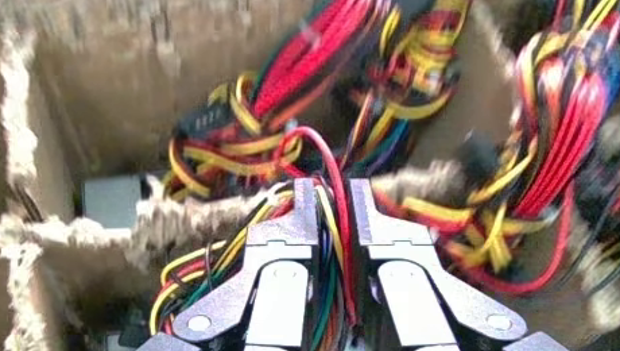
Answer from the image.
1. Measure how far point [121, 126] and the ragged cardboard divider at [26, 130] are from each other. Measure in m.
roughly 0.100 meters
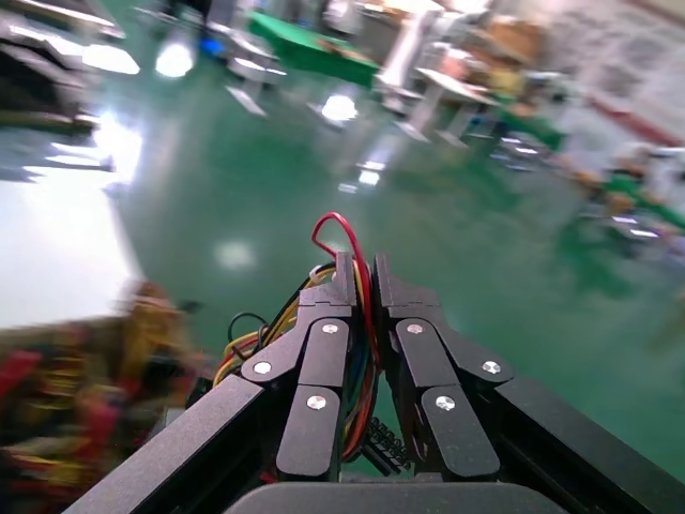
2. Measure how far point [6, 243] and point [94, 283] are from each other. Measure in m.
roughly 0.161 meters
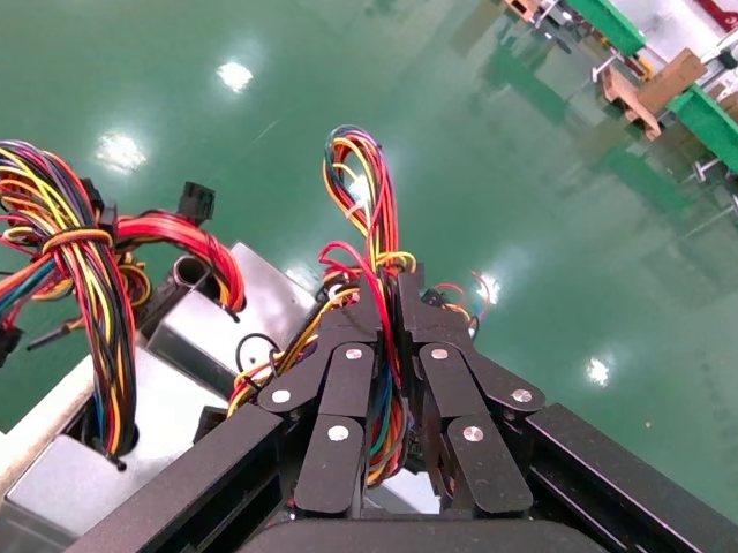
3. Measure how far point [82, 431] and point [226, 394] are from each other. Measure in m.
roughly 0.070 meters
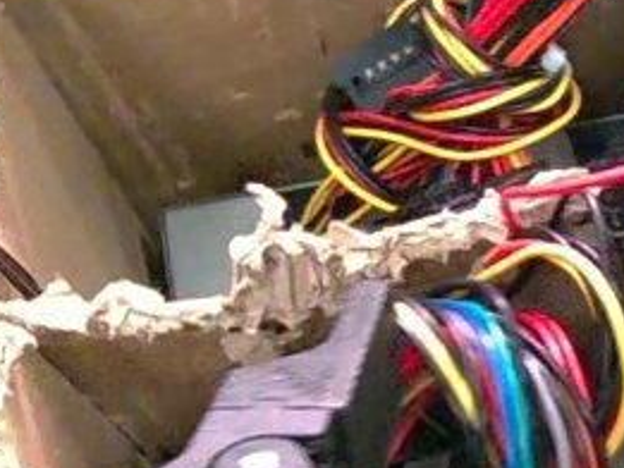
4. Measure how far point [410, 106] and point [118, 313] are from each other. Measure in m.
roughly 0.082 meters
